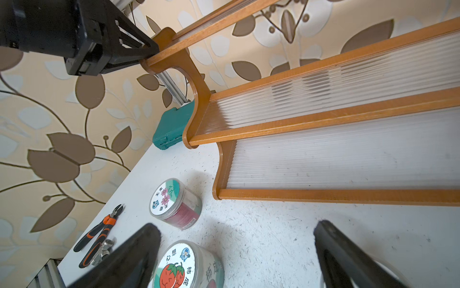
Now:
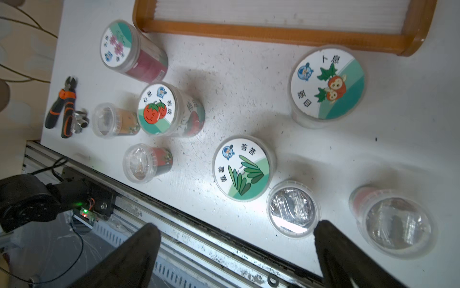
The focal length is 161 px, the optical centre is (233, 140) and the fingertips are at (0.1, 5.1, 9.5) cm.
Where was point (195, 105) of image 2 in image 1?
[215, 270]
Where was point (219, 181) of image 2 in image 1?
out of view
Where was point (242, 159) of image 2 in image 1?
out of view
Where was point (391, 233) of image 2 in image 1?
out of view
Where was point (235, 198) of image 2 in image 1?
out of view
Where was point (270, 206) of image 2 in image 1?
out of view
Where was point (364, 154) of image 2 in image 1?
out of view
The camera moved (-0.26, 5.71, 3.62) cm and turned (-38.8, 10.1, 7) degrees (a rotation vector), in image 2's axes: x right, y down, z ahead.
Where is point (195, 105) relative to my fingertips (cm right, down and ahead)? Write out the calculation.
Match in image 1: (215, 270)
Lens distortion: small, but non-square pixels can throw off triangulation
Depth by eye ≈ 29.5 cm
Right of the camera ≈ -7.0 cm
Down from the camera ≈ -6.1 cm
Offset = (right, down, depth) - fingertips = (-7.0, -6.1, 29.5) - (0.1, 5.1, 9.5) = (-7.1, -11.2, 20.0) cm
Between the fingers? no
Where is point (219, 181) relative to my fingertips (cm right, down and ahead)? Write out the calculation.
Match in image 1: out of view, so can't triangulate
Depth by eye ≈ 22.0 cm
Right of the camera ≈ -1.9 cm
Down from the camera ≈ 5.2 cm
Offset = (right, down, depth) - fingertips = (-1.9, 5.2, 22.0) - (0.1, 5.1, 9.5) = (-2.0, 0.1, 12.5) cm
Between the fingers? no
